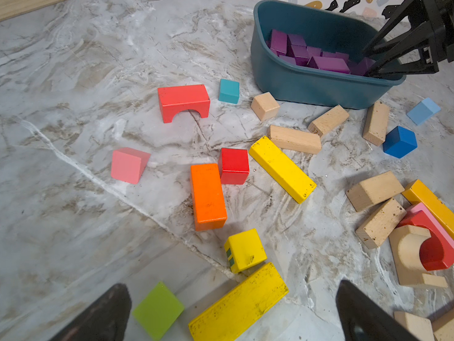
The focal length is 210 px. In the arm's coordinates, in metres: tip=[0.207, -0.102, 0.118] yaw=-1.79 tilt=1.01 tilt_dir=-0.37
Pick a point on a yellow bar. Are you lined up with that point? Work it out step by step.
Yellow bar: at (239, 306)
Where the gripper would land, going straight down: (206, 296)
Offset right in the picture: about 0.025 m
Offset up in the picture: about -0.008 m
Picture right, in the arm's axes = (cos(yaw), sin(yaw)) = (cos(-1.79), sin(-1.79)) = (-0.217, -0.976)
Picture up, in the arm's axes = (-sin(yaw), cos(yaw)) = (0.976, -0.217)
Move = offset right * picture right + offset up * picture up = 0.025 * (-0.217, -0.976) + (-0.008) * (0.976, -0.217) = (-0.013, -0.023) m
New position = tip + move = (0.207, -0.102) + (-0.013, -0.023) = (0.194, -0.125) m
Distance to move = sqrt((-0.013)^2 + (-0.023)^2) = 0.026 m
Lined up (within 0.02 m)? 0.026 >= 0.02, so no
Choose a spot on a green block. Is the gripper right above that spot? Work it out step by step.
Green block: at (159, 309)
Where the gripper would land, going straight down: (206, 296)
Offset right in the picture: about -0.039 m
Offset up in the picture: about -0.010 m
Picture right, in the arm's axes = (cos(yaw), sin(yaw)) = (cos(-1.79), sin(-1.79)) = (-0.217, -0.976)
Picture up, in the arm's axes = (-sin(yaw), cos(yaw)) = (0.976, -0.217)
Move = offset right * picture right + offset up * picture up = -0.039 * (-0.217, -0.976) + (-0.010) * (0.976, -0.217) = (-0.001, 0.040) m
New position = tip + move = (0.207, -0.102) + (-0.001, 0.040) = (0.206, -0.062) m
Distance to move = sqrt((-0.001)^2 + 0.040^2) = 0.040 m
Lined up (within 0.02 m)? 0.040 >= 0.02, so no
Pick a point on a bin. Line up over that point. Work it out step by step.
Bin: at (309, 83)
Where the gripper would land, going straight down: (206, 296)
Offset right in the picture: about 0.125 m
Offset up in the picture: about 0.245 m
Picture right, in the arm's axes = (cos(yaw), sin(yaw)) = (cos(-1.79), sin(-1.79)) = (-0.217, -0.976)
Picture up, in the arm's axes = (-sin(yaw), cos(yaw)) = (0.976, -0.217)
Move = offset right * picture right + offset up * picture up = 0.125 * (-0.217, -0.976) + 0.245 * (0.976, -0.217) = (0.212, -0.175) m
New position = tip + move = (0.207, -0.102) + (0.212, -0.175) = (0.419, -0.277) m
Distance to move = sqrt(0.212^2 + (-0.175)^2) = 0.275 m
Lined up before moving (within 0.02 m)? 0.275 >= 0.02, so no
